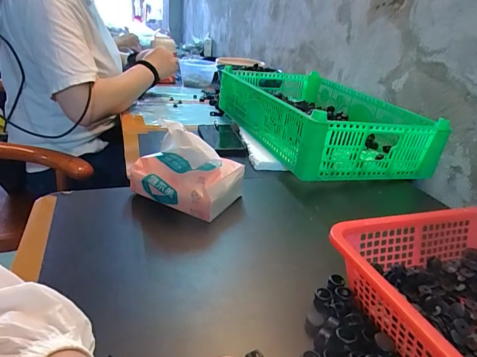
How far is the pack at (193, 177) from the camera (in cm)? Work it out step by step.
Edge pixels: (140, 156), (223, 211)
Actual size ≈ 14.0 cm
Apparent size = √((223 - 140)² + (211 - 156)²) = 100 px
Focal length ≈ 340 px
Depth = focal length · actual size / apparent size = 340 · 14.0 / 100 = 47.6 cm
